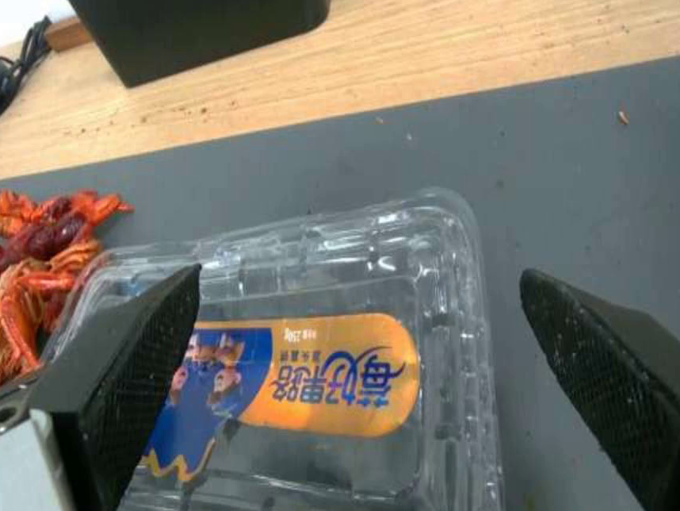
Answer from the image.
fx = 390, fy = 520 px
Prompt: Find the distance between point x=656, y=117 and point x=160, y=489. (in millimeters)
Response: 277 millimeters

Prompt: From this vantage point, how far off is point x=616, y=257? (in millimeters)
Response: 169 millimeters

Prompt: Measure how far point x=579, y=484 and point x=425, y=162 are from each other. (in millimeters)
Response: 141 millimeters

